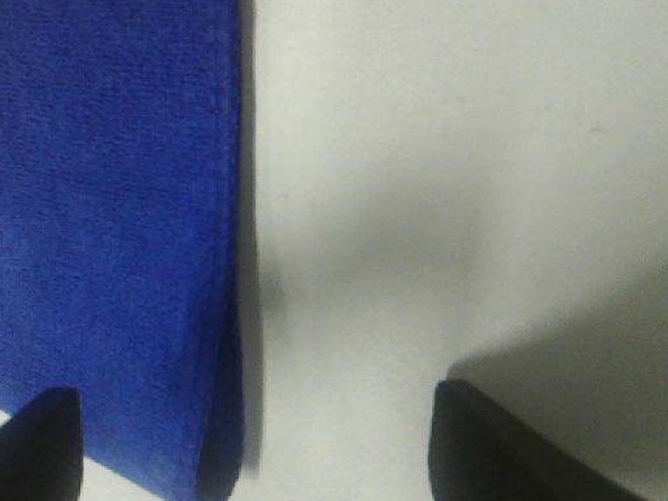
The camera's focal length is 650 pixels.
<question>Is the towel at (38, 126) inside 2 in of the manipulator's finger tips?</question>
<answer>no</answer>
